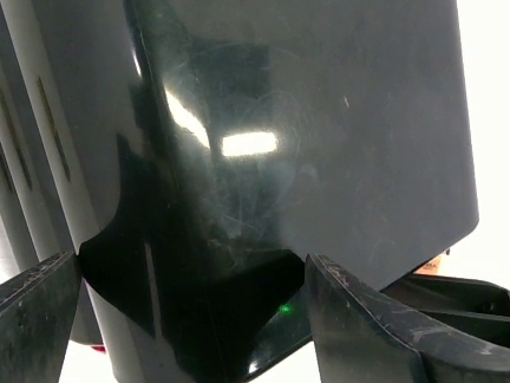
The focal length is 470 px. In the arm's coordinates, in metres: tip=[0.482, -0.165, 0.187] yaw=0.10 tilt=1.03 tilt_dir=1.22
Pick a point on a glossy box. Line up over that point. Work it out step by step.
Glossy box: at (287, 102)
Going straight down, the gripper lands at: (190, 264)
Gap right in the image ≈ 0.024 m
Gap up in the image ≈ 0.052 m
Image right, in the arm's axes = (cos(yaw), sin(yaw)) = (cos(0.10), sin(0.10)) = (0.995, 0.100)
Image up, in the arm's axes = (-sin(yaw), cos(yaw)) = (-0.100, 0.995)
Move = gap right * image right + gap up * image up = 0.024 * (0.995, 0.100) + 0.052 * (-0.100, 0.995) = (0.019, 0.054) m
New position = tip + move = (0.482, -0.165) + (0.019, 0.054) = (0.501, -0.111) m
Length of the move = sqrt(0.019^2 + 0.054^2) = 0.057 m
Lined up to begin with (within 0.02 m)? 0.057 >= 0.02, so no
